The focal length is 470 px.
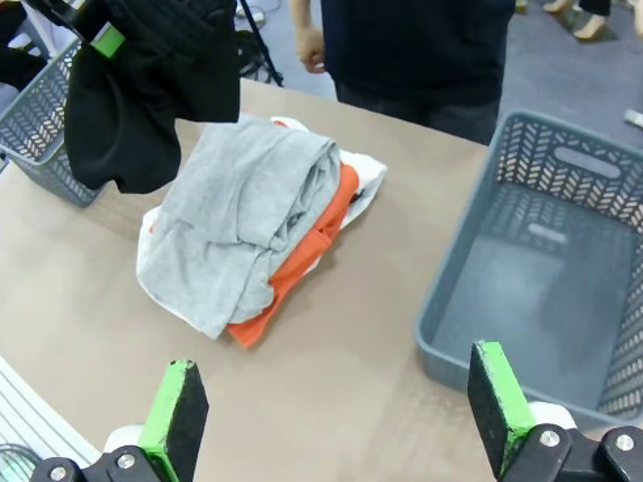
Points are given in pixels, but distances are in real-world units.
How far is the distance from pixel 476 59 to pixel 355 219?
13.52 inches

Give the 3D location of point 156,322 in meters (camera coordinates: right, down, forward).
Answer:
(-0.210, 0.103, 0.577)

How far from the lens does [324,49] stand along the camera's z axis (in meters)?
0.824

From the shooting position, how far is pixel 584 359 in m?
0.464

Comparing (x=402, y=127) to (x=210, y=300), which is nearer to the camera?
(x=210, y=300)

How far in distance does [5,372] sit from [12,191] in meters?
0.335

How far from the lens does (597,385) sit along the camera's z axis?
0.446 m

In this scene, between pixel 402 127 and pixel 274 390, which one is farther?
pixel 402 127

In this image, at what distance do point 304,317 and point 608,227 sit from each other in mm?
402

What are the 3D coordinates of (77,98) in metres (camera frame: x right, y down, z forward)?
(-0.203, -0.116, 0.349)

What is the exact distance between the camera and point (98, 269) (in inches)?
24.88

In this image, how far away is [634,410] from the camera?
1.098 feet

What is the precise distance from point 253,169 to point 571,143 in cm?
36.0

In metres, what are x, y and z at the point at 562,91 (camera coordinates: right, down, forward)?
(1.053, -0.667, 1.849)

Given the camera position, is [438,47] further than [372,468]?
Yes

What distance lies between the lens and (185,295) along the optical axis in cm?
52.7

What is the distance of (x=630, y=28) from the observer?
2.031m

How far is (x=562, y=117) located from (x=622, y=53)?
2.251ft

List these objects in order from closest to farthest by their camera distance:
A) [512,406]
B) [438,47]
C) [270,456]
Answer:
[512,406] < [270,456] < [438,47]

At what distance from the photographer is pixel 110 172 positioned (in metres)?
0.367

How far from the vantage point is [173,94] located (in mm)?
366

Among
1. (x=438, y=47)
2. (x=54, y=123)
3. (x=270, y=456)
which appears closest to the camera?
(x=270, y=456)

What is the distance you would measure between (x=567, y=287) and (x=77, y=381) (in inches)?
24.53
